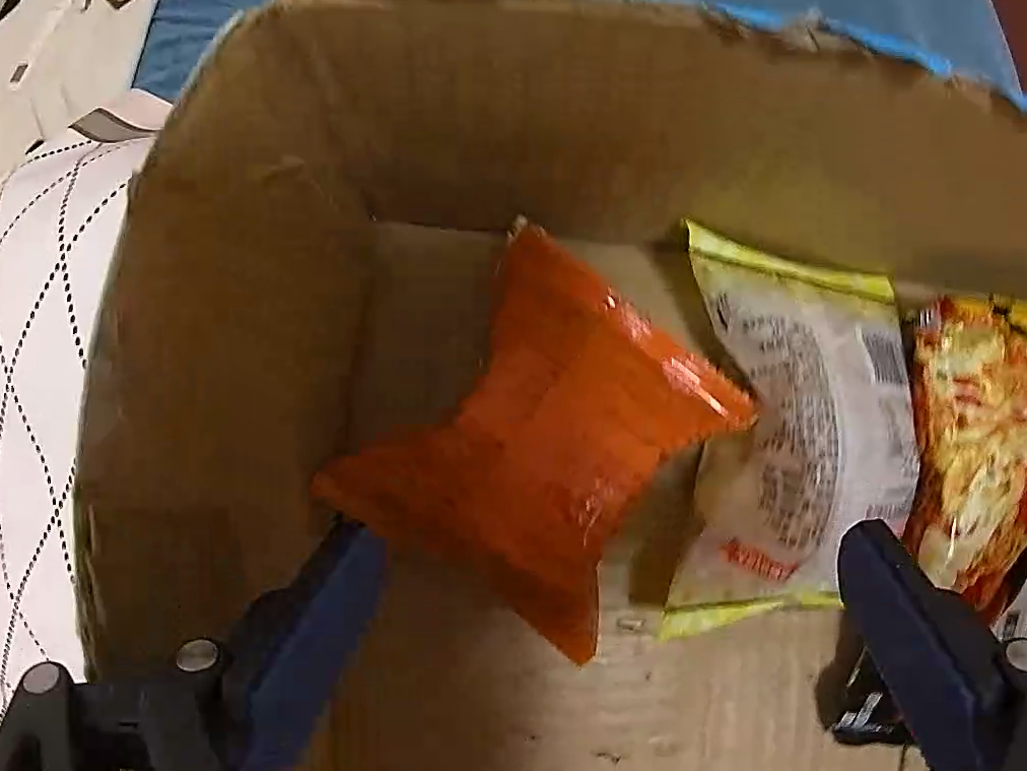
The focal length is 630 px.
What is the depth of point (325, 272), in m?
0.149
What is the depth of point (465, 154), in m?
0.141
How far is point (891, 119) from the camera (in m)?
0.116
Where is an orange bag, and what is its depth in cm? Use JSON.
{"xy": [589, 395], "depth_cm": 14.9}
